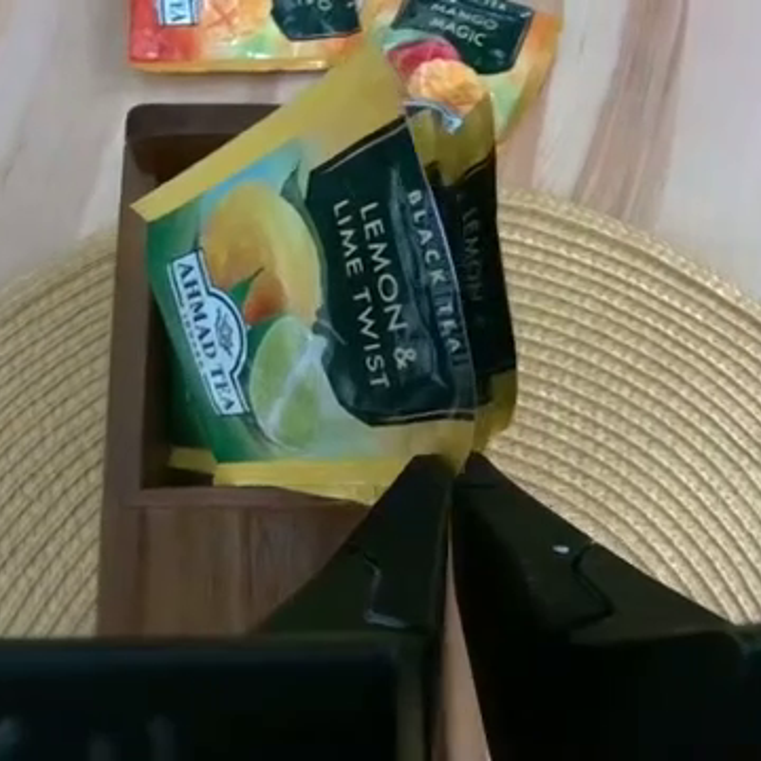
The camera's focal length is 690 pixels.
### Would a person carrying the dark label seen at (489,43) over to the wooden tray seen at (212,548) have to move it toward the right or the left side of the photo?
left

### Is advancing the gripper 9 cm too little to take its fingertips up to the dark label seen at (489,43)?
Yep

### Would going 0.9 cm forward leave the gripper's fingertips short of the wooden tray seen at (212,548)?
Yep

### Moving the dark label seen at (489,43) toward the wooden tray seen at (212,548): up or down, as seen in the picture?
down

